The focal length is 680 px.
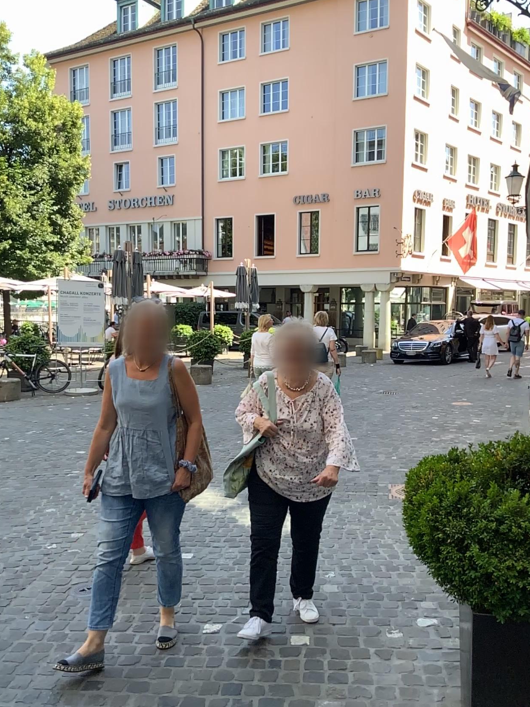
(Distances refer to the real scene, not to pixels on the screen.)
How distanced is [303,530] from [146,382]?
1091mm

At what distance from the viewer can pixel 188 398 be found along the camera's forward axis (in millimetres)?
3235

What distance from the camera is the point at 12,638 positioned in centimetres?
333

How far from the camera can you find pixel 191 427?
126 inches

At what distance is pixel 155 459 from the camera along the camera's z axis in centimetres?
309

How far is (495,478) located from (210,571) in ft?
7.79

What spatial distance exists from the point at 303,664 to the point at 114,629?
0.98 metres

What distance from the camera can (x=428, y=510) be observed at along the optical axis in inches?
90.7

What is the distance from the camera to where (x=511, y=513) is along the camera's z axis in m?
2.07

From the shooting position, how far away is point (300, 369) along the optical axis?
3338mm

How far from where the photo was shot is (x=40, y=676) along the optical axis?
9.70 feet

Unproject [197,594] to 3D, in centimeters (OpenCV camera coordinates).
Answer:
(-38, 135, 379)

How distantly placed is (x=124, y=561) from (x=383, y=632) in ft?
4.29

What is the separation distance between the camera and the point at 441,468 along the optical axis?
93.8 inches

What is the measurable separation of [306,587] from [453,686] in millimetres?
877

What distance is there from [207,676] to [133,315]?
1.61 m

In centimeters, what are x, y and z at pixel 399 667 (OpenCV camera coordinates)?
(59, 138, 297)

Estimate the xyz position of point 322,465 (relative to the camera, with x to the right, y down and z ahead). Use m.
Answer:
(0.28, 0.55, 3.35)
